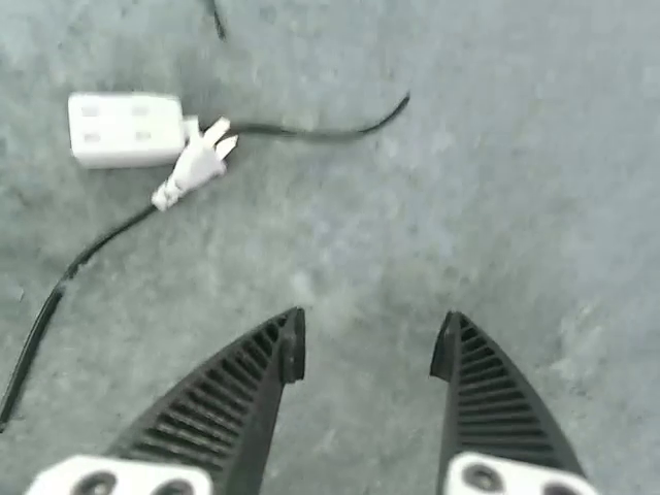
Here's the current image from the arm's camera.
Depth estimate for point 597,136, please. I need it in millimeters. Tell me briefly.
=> Along the camera's viewing axis, point 597,136 is 310 millimeters out.
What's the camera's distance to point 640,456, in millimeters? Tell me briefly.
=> The camera is separated from point 640,456 by 284 millimeters.
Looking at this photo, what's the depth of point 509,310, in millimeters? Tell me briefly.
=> The camera is separated from point 509,310 by 275 millimeters.
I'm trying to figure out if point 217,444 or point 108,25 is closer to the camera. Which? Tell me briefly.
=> Of point 217,444 and point 108,25, nearest the camera position is point 217,444.
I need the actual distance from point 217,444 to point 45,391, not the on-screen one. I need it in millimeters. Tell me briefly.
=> The estimated distance from point 45,391 to point 217,444 is 175 millimeters.
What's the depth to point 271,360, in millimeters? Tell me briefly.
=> The camera sees point 271,360 at a depth of 111 millimeters.
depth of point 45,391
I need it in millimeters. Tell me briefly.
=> The distance between the lens and point 45,391 is 213 millimeters.
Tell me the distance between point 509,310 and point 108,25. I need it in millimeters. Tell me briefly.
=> distance from point 509,310 to point 108,25 is roughly 270 millimeters
